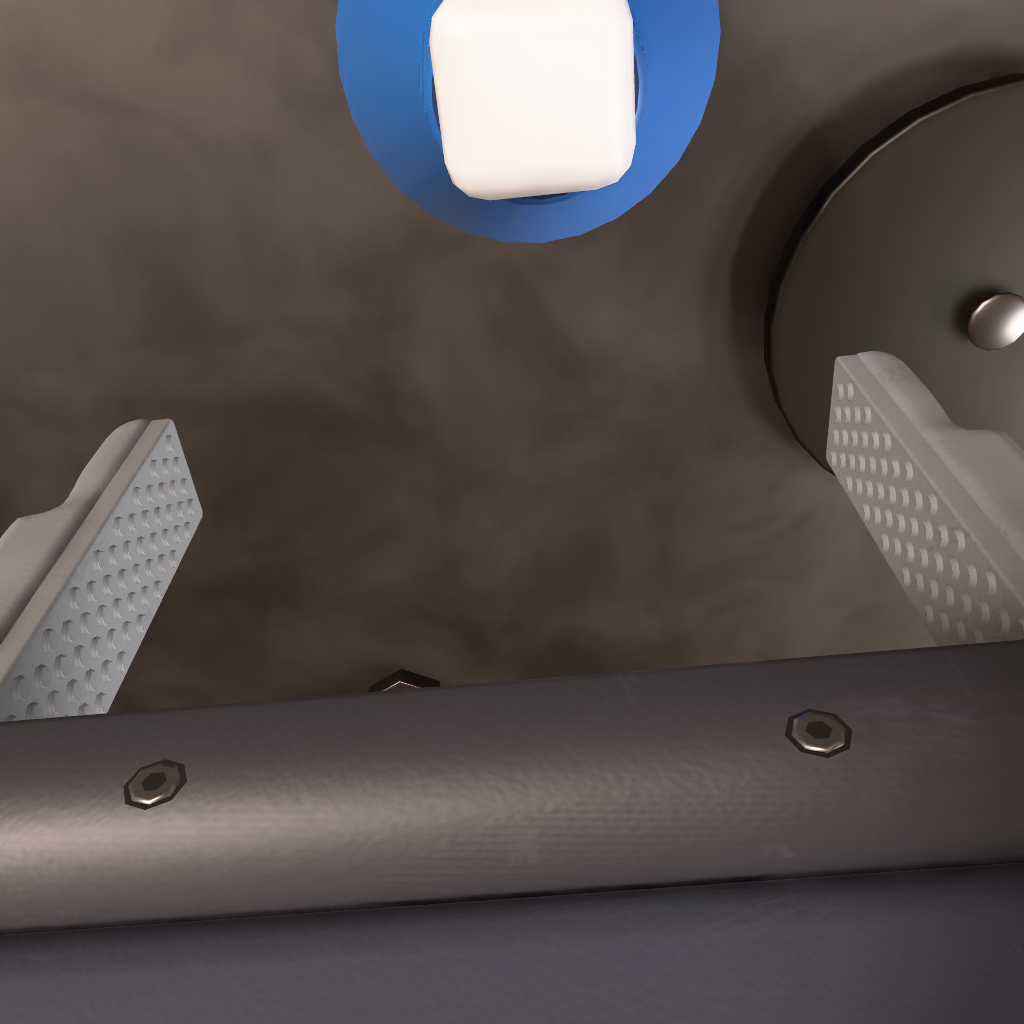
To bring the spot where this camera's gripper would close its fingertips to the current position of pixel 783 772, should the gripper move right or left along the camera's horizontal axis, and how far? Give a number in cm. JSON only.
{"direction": "right", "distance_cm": 2.1}

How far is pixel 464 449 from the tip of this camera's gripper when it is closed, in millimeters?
168

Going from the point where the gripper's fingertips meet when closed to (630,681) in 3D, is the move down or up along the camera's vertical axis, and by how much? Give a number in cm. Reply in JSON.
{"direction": "down", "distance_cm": 2.7}

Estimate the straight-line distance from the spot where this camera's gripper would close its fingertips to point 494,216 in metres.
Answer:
0.046

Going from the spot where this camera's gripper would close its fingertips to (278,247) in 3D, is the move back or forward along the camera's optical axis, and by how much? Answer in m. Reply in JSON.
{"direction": "forward", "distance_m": 0.128}

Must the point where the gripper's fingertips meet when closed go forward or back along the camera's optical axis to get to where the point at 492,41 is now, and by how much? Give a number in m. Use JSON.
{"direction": "back", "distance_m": 0.039}

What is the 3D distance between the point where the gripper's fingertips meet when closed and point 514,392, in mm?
158

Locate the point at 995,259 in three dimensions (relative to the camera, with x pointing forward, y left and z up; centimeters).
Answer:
(28.5, -14.6, 7.6)

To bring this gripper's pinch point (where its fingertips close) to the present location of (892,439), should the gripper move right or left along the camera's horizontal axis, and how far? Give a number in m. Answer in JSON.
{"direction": "right", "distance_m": 0.055}

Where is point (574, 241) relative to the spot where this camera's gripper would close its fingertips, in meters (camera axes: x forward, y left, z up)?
(0.128, -0.021, 0.071)

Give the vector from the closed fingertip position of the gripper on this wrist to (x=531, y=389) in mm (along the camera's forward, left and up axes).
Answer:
(155, -8, 29)

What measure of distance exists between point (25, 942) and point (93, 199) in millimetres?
270

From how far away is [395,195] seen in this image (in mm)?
284

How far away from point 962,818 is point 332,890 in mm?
42

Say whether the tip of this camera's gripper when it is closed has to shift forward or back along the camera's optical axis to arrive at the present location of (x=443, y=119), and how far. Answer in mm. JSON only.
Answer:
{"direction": "back", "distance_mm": 31}

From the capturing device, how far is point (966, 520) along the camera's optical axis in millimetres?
113

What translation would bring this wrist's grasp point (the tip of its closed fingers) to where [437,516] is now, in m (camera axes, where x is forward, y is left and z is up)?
(0.182, 0.026, -0.014)

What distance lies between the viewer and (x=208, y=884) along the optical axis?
0.064m

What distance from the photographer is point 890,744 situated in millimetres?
69

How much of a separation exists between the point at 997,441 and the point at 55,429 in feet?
0.980
